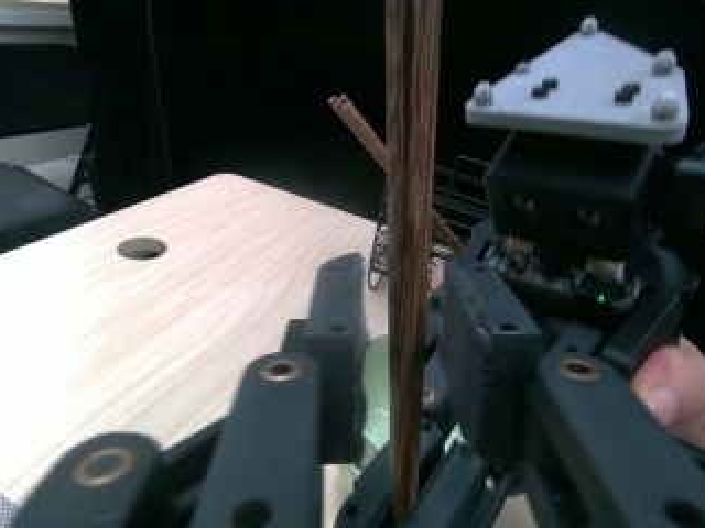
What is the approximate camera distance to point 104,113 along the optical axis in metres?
0.997

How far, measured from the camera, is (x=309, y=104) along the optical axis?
3.968 feet

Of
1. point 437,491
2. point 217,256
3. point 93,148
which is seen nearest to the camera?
point 437,491

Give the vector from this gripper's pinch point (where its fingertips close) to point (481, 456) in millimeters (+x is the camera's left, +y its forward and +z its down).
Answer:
(-10, -35, 25)

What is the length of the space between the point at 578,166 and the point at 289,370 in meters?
0.101

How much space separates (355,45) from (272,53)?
0.249 m

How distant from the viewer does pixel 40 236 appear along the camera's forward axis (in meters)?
0.955

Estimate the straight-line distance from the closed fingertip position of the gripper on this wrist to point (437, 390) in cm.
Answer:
3.8

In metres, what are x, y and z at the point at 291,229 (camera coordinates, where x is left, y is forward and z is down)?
(0.077, 0.611, -0.043)

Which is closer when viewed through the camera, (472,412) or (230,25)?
(472,412)

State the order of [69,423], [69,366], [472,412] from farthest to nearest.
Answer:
1. [69,366]
2. [69,423]
3. [472,412]

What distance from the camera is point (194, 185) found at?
0.675 metres

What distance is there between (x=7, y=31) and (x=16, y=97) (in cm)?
74.0

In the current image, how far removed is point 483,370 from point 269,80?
1.296 metres

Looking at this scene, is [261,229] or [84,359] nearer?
[84,359]

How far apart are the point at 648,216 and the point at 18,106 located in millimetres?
1004

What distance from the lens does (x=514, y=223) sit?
0.149 meters

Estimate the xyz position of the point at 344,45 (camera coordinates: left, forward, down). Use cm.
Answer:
(1.8, 109.5, -50.6)

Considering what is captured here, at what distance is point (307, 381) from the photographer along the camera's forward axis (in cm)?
6.7

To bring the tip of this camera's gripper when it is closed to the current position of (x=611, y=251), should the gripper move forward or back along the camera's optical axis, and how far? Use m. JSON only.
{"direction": "forward", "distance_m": 0.025}

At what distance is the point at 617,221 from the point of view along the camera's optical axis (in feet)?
0.416

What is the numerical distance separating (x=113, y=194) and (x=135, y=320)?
3.507 ft

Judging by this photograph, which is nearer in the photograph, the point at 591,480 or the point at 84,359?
the point at 591,480

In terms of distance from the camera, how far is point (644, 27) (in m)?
0.801

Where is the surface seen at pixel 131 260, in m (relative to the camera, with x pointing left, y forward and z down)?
(0.228, 0.491, -0.003)

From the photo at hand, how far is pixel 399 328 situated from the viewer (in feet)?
0.284

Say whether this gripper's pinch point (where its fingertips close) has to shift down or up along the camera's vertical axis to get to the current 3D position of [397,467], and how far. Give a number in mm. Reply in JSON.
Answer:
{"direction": "down", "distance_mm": 37}
